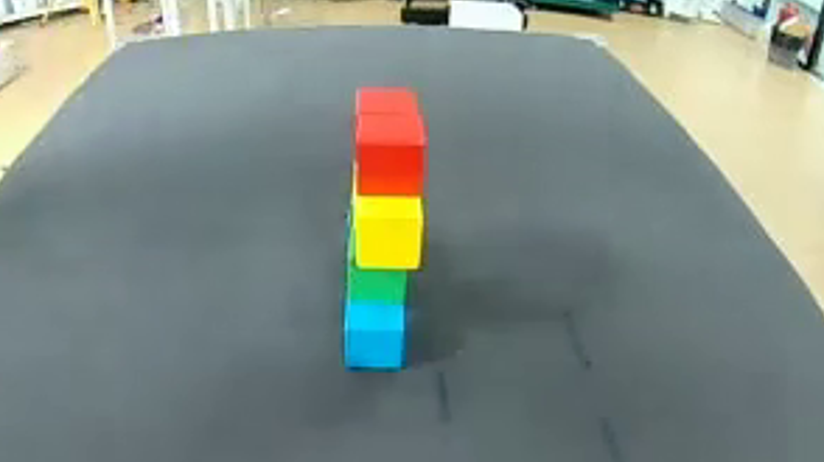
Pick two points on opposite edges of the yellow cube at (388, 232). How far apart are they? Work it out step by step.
True span ≈ 3.4 cm
Edge pixels: (388, 197), (388, 270)
Span in the image = 270 - 197 = 73 px
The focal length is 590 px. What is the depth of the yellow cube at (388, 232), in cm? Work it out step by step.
Distance = focal length · true span / span in the image = 590 · 3.4 / 73 = 27.5 cm
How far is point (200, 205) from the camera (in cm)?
42.3
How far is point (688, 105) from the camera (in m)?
2.600
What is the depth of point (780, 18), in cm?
341.4
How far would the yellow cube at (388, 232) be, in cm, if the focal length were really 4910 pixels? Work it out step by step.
Distance = focal length · true span / span in the image = 4910 · 3.4 / 73 = 228.7 cm
